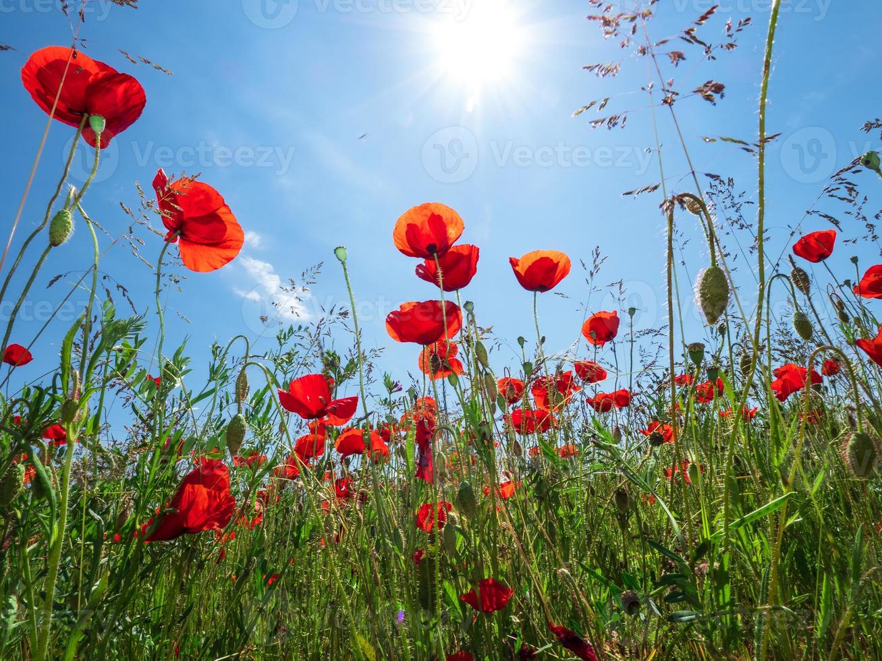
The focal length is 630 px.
### What is the distance between the camera and the poppy seed pod @ [712, 293]?
approx. 25.8 cm

### What is the distance between the camera and the red poppy flower @ [83, 91]?
approx. 31.7 cm

### What is the distance between the camera and the point at [165, 527]?
approx. 31.1 cm

### What is the distance between the camera and the point at [103, 102]?
approx. 32.0 cm

### What is the distance between the camera and the point at [803, 546]?
approx. 38.1 cm

### What is the distance between the camera and the point at [204, 208]?
approx. 36.7 cm

### Report the point-to-point distance between the red poppy flower @ [83, 91] and the poppy seed pod @ [712, 293].
approx. 31.6 cm

### how far the point at [204, 208] from the point at [103, 102]
approx. 7.4 cm

